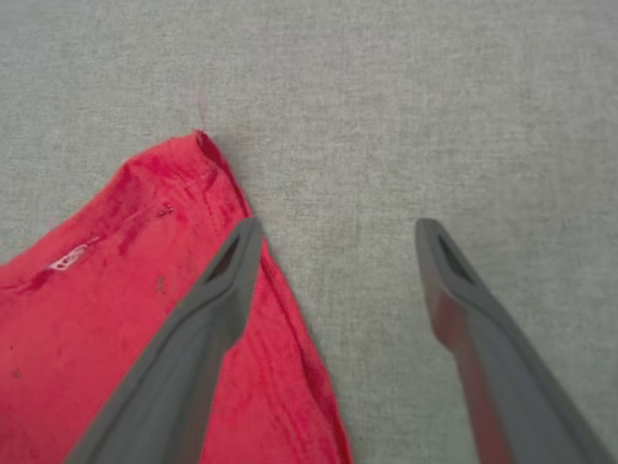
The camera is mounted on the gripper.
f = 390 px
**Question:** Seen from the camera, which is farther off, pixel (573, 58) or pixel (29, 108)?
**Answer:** Pixel (29, 108).

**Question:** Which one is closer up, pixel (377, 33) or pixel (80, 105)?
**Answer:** Pixel (377, 33).

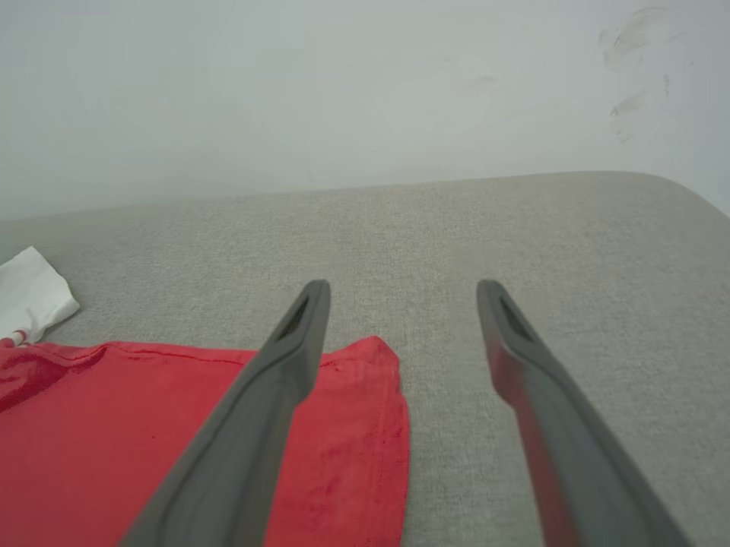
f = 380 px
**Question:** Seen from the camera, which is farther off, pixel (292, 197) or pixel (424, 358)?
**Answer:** Pixel (292, 197).

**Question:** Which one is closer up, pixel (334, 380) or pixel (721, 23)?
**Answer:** Pixel (334, 380).

